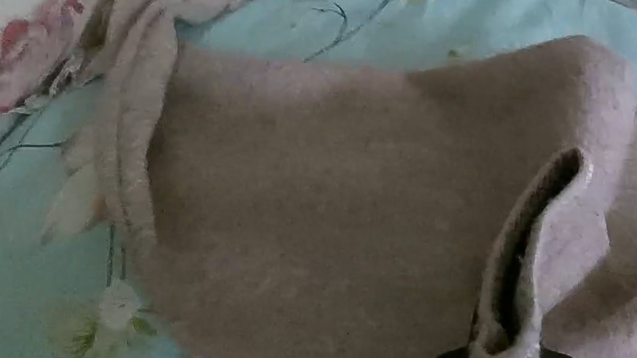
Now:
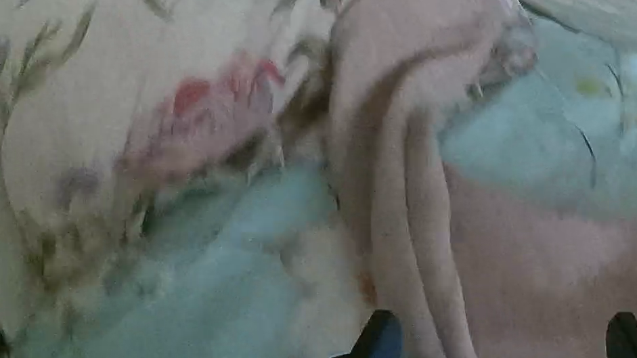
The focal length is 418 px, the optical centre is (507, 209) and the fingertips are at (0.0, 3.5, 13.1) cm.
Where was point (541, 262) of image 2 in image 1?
[257, 110]
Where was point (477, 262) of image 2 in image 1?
[194, 119]
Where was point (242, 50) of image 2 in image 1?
out of view
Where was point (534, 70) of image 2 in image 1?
out of view
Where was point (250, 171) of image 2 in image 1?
[51, 88]
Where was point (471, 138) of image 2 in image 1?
[227, 25]
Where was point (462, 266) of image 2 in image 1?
[176, 123]
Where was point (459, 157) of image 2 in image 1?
[211, 40]
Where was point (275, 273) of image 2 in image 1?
[53, 163]
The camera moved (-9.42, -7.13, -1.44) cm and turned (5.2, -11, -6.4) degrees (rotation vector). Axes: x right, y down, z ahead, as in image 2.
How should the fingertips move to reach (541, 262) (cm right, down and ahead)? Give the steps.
Same point in image 1: (257, 110)
Lens distortion: too large to triangulate
Estimated depth ≈ 23.5 cm
Right of the camera = (x - centre x) · depth / focal length = (541 - 507) · 23.5 / 418 = 1.9 cm
Down from the camera = (y - centre y) · depth / focal length = (262 - 209) · 23.5 / 418 = 3.0 cm
Offset = (right, down, depth) - fingertips = (1.9, 3.0, 23.5) - (0.0, 3.5, 13.1) = (1.9, -0.5, 10.4) cm
Between the fingers? no
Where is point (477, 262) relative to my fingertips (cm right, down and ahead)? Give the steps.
Same point in image 1: (194, 119)
Lens distortion: too large to triangulate
Estimated depth ≈ 22.9 cm
Right of the camera = (x - centre x) · depth / focal length = (477 - 507) · 22.9 / 418 = -1.6 cm
Down from the camera = (y - centre y) · depth / focal length = (262 - 209) · 22.9 / 418 = 2.9 cm
Offset = (right, down, depth) - fingertips = (-1.6, 2.9, 22.9) - (0.0, 3.5, 13.1) = (-1.6, -0.6, 9.8) cm
Between the fingers? no
